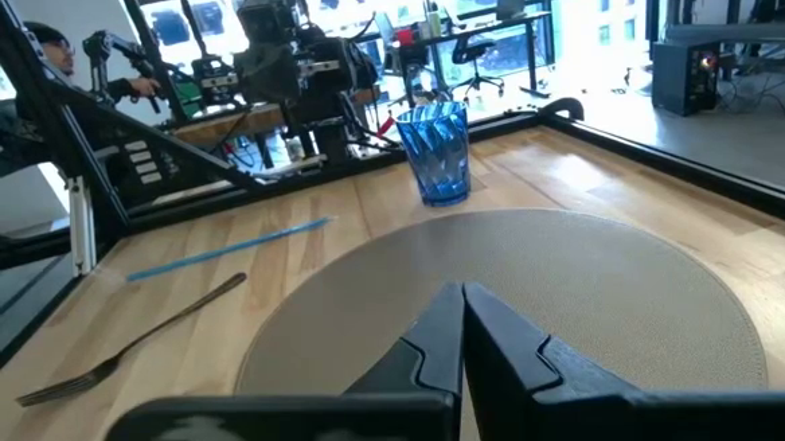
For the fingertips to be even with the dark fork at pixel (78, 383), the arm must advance 0.199 m.
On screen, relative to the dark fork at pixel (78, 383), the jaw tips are higher.
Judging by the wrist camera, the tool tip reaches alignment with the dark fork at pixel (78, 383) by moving down.
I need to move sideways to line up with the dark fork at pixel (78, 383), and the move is 0.307 m to the left.
